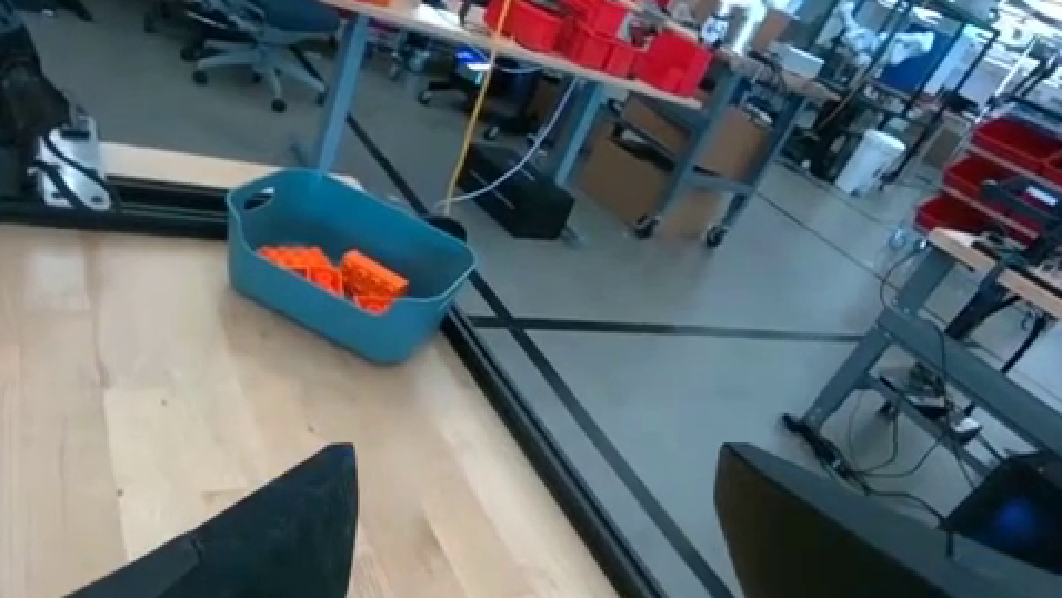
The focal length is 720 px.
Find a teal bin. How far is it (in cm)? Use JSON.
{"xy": [289, 210], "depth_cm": 67.8}
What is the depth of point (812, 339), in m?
3.530
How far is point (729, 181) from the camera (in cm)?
373.2
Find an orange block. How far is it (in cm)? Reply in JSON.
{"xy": [372, 281], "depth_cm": 64.4}
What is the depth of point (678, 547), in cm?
190.1
